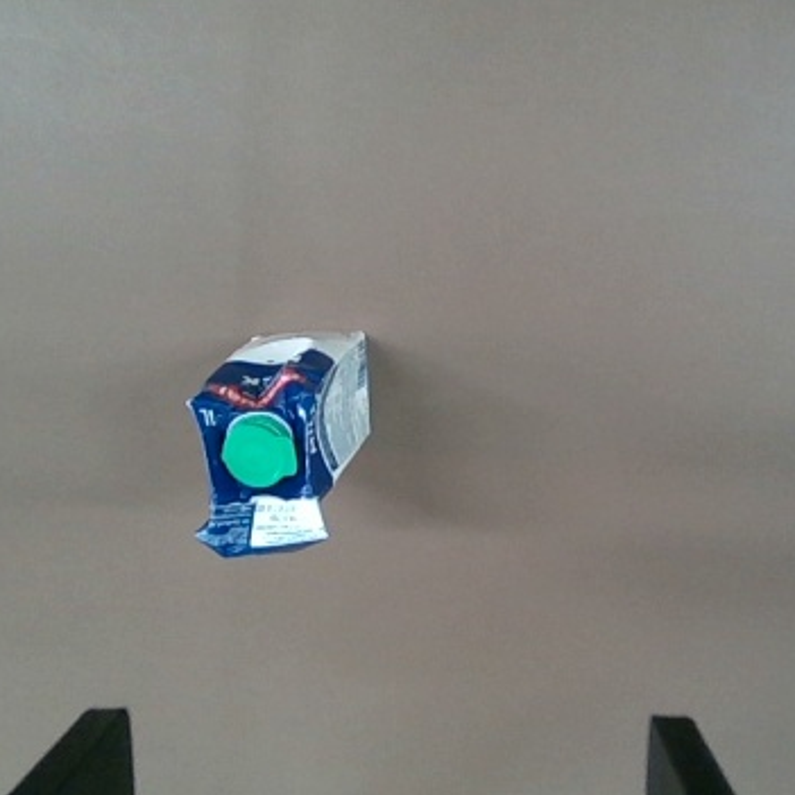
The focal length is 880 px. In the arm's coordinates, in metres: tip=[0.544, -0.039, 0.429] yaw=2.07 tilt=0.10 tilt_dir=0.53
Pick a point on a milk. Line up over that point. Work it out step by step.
Milk: pixel (275, 447)
Spot straight below the gripper: (431, 370)
Offset right in the image ≈ -0.067 m
Offset up in the image ≈ -0.002 m
Image right, in the arm's axes = (cos(yaw), sin(yaw)) = (cos(2.07), sin(2.07)) = (-0.479, 0.878)
Image up, in the arm's axes = (-sin(yaw), cos(yaw)) = (-0.878, -0.479)
Move = offset right · image right + offset up · image up = -0.067 · (-0.479, 0.878) + (-0.002) · (-0.878, -0.479) = (0.034, -0.058) m
New position = tip + move = (0.544, -0.039) + (0.034, -0.058) = (0.578, -0.097) m
Distance to move = √(0.034² + (-0.058)²) = 0.067 m
Lined up to begin with (within 0.02 m)? 0.067 ≥ 0.02, so no
